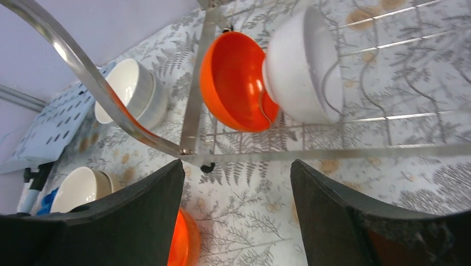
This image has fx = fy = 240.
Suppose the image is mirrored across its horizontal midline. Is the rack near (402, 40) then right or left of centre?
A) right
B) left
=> A
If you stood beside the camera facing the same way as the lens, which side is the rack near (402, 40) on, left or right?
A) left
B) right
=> B
